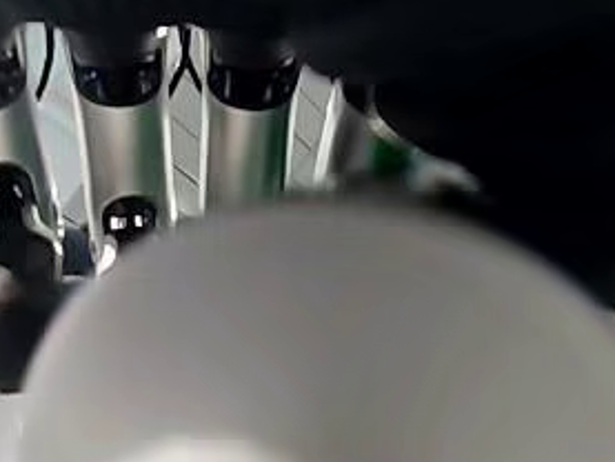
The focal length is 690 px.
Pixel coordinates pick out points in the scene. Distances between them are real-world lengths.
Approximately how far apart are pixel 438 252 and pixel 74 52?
0.058 meters

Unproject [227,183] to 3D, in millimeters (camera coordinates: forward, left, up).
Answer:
(134, 16, 9)

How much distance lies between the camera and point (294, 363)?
88 mm

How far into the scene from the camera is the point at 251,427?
0.272 feet

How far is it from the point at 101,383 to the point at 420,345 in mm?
38

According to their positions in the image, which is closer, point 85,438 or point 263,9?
point 263,9

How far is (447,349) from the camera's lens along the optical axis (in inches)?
3.08

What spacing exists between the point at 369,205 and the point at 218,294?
21mm

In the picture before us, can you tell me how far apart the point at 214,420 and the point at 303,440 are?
0.035ft

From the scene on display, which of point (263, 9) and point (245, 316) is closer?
point (263, 9)

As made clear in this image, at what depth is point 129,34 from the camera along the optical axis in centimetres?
7.3

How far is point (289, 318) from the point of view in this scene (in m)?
0.084

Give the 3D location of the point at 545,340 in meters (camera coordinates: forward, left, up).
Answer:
(0.079, -0.025, -0.012)

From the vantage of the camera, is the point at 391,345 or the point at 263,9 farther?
the point at 391,345

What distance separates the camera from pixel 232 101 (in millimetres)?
104

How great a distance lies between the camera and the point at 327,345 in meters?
0.087

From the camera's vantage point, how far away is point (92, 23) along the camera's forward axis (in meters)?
0.066

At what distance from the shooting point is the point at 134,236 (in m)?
0.114

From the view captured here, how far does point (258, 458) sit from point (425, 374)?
0.082ft

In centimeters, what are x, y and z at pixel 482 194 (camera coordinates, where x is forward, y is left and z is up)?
(7.9, -1.9, 0.4)
